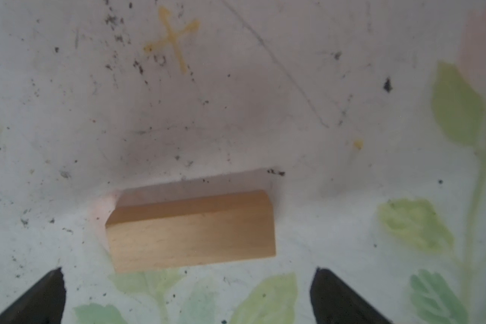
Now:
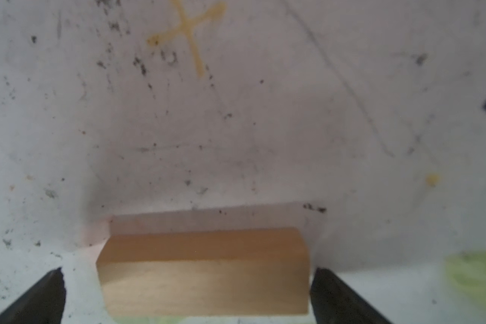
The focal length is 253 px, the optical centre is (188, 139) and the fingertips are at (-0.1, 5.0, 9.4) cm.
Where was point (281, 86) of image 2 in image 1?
[243, 78]
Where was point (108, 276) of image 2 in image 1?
[115, 235]
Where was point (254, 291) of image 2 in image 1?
[233, 239]
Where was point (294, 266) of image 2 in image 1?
[262, 213]
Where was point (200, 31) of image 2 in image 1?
[183, 40]
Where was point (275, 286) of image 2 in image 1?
[249, 232]
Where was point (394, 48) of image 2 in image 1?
[318, 48]
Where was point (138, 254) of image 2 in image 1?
[140, 216]
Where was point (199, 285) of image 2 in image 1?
[189, 236]
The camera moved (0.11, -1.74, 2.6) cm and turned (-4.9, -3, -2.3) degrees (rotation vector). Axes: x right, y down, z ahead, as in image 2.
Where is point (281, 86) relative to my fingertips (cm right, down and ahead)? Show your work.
Same point in image 1: (243, 78)
Lens distortion: small, but non-square pixels can throw off triangulation
Depth ≈ 8.2 cm
Right of the camera = (x - centre x) · depth / focal length = (281 - 188) · 8.2 / 253 = 3.0 cm
Down from the camera = (y - centre y) · depth / focal length = (86 - 139) · 8.2 / 253 = -1.7 cm
Offset = (right, down, depth) - fingertips = (3.0, -1.7, 8.2) - (-0.1, 5.0, 9.4) = (3.1, -6.7, -1.2) cm
Between the fingers? no
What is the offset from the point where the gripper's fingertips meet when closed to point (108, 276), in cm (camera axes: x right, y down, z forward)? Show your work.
Same point in image 1: (115, 235)
Lens distortion: small
With the camera's turn undone = (115, 235) rotated by (4.9, 3, 2.3) degrees = (128, 207)
Parallax in y = 207 - 276 = -69 px
Pixels from centre = 207 - 139 = 68 px
Depth = (focal length · move down - pixels from centre · move ahead) / parallax = (253 · (-1.74) - 68 · 2.6) / (-69) = (-440.22 - 176.8) / (-69) = -617.02 / (-69) = 8.9 cm
Right of the camera ≈ -2.8 cm
Down from the camera ≈ 4.5 cm
Offset = (right, down, depth) - fingertips = (-2.8, 4.5, 8.9) - (-0.1, 5.0, 9.4) = (-2.7, -0.5, -0.5) cm
Between the fingers? maybe
